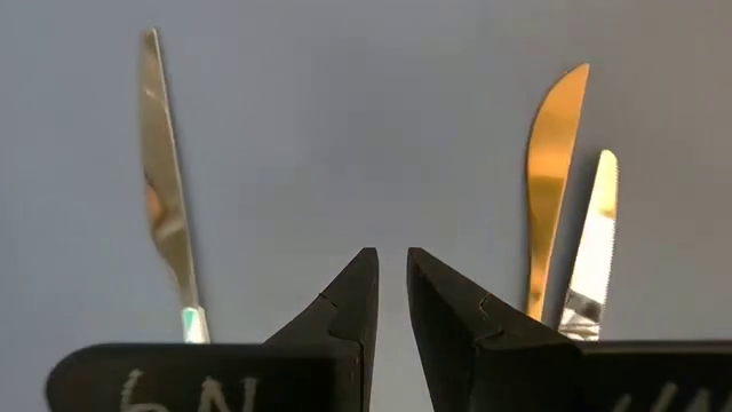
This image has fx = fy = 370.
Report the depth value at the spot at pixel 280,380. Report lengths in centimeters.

About 3.4 cm

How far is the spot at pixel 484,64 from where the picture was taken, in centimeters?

About 13.0 cm

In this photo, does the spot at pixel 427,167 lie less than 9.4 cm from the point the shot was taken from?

No

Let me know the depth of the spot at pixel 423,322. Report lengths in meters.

About 0.088 m

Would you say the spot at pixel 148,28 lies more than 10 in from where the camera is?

No

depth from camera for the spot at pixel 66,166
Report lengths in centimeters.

About 15.6 cm

